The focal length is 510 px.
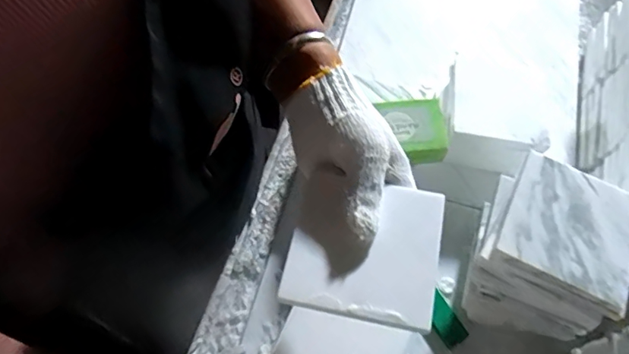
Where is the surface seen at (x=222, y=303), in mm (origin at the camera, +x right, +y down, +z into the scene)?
(-92, 127, 514)

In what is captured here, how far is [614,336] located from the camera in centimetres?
41.9

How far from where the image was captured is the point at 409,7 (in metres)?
0.69

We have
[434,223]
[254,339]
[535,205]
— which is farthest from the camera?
[254,339]

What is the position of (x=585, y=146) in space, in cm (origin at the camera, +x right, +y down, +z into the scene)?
(32.5, -3.6, 61.4)

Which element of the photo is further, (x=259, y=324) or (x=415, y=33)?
(x=415, y=33)

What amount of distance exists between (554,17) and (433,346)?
1.609 feet

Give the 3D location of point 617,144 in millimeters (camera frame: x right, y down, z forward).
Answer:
(315, -34, 533)

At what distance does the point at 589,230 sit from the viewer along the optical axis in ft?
1.34

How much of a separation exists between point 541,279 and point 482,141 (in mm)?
182

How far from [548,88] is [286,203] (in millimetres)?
359

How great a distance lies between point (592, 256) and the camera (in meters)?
0.40

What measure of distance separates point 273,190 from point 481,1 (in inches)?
15.69

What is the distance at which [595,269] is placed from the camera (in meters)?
0.39

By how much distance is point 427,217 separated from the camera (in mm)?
368

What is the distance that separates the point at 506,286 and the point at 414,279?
0.13 metres

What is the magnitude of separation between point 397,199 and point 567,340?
0.794 ft

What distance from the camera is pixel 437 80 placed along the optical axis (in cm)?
63.8

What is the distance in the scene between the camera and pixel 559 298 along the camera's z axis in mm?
401

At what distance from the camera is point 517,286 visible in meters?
0.42

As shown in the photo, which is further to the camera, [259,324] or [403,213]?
[259,324]

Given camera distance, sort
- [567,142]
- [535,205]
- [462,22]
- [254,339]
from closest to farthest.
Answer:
1. [535,205]
2. [254,339]
3. [567,142]
4. [462,22]

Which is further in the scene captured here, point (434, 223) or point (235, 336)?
point (235, 336)
